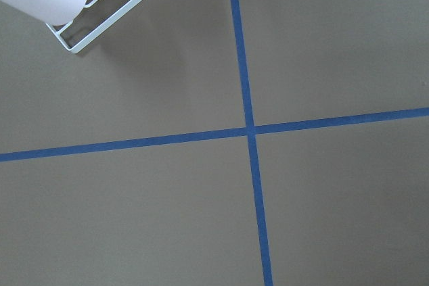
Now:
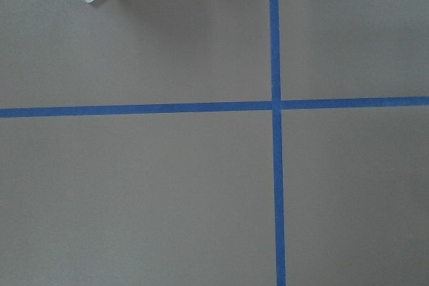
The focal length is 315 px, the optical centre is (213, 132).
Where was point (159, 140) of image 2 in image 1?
[146, 171]
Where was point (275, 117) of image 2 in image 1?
[250, 141]
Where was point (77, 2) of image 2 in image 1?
[65, 54]
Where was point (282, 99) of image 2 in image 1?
[255, 124]
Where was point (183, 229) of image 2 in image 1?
[173, 252]
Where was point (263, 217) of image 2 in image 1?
[247, 236]
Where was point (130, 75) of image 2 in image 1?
[116, 114]
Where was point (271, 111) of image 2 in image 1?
[246, 137]
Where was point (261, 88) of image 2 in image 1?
[235, 117]
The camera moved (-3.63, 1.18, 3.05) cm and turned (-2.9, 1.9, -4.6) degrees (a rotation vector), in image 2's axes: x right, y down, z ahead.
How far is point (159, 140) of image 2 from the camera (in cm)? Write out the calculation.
In image 1: (146, 171)
Lens distortion: small
With the camera's turn undone = (146, 171) rotated by (2.9, -1.9, 4.6) degrees = (133, 149)
Disparity in x = 133 - 159 = -26 px
Pixels from centre = 133 - 213 = -80 px
Depth = (focal length × move right - pixels from centre × move ahead) / disparity = (315 × (-3.63) - (-80) × 3.05) / (-26) = (-1143.45 - (-244)) / (-26) = -899.45 / (-26) = 34.6 cm
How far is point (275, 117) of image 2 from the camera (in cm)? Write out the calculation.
In image 1: (250, 141)
Lens distortion: small
With the camera's turn undone = (250, 141) rotated by (2.9, -1.9, 4.6) degrees = (239, 128)
Disparity in x = 239 - 275 = -36 px
Pixels from centre = 239 - 213 = 26 px
Depth = (focal length × move right - pixels from centre × move ahead) / disparity = (315 × (-3.63) - 26 × 3.05) / (-36) = (-1143.45 - 79.3) / (-36) = -1222.75 / (-36) = 34.0 cm
